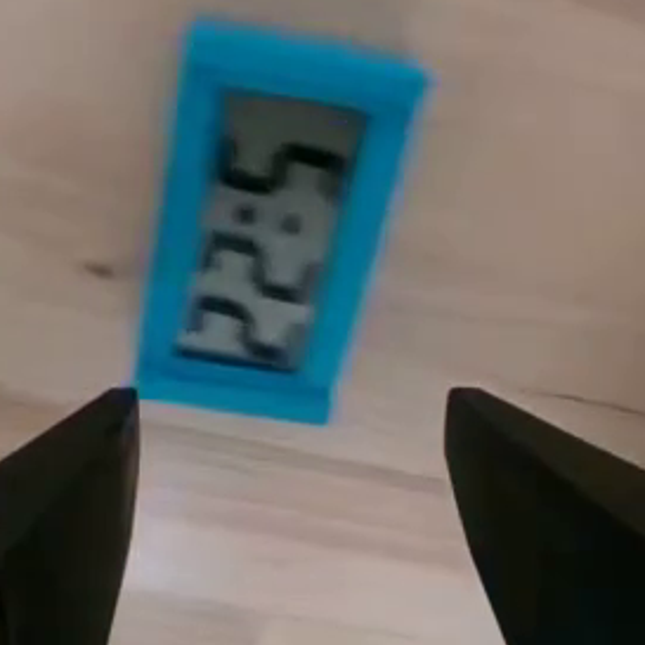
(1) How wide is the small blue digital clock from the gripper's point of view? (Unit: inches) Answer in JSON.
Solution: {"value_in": 1.4}
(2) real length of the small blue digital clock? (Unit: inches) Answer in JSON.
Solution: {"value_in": 2.5}
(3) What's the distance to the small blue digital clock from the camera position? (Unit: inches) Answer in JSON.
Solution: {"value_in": 4.9}
